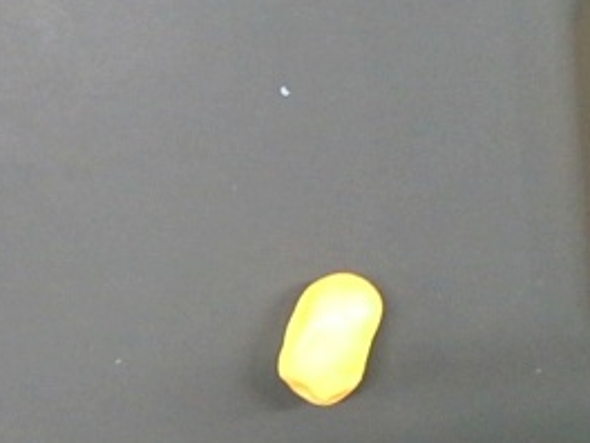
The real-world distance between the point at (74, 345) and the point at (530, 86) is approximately 37.5cm.
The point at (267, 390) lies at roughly 64.7cm from the camera.
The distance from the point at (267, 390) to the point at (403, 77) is 24.6cm.
